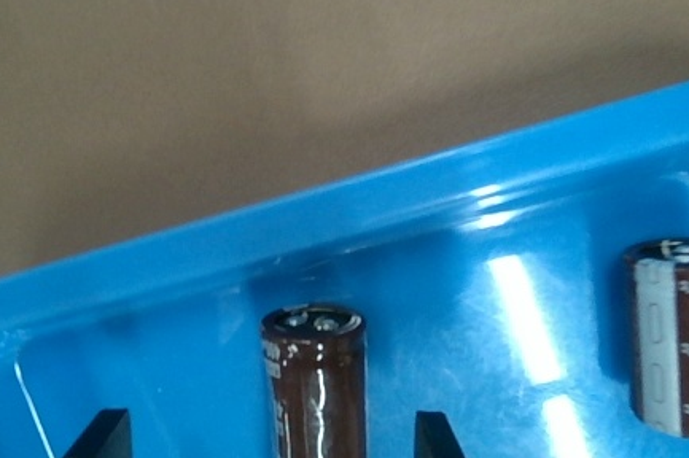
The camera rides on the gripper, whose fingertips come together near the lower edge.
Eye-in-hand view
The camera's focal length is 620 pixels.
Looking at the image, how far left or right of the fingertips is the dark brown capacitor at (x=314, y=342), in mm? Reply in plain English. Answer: Around 11 mm right.
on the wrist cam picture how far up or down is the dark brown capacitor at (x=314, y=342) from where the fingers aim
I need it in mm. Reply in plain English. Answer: 33 mm up in the wrist view.
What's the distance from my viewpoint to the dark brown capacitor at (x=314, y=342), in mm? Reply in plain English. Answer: Roughly 156 mm.
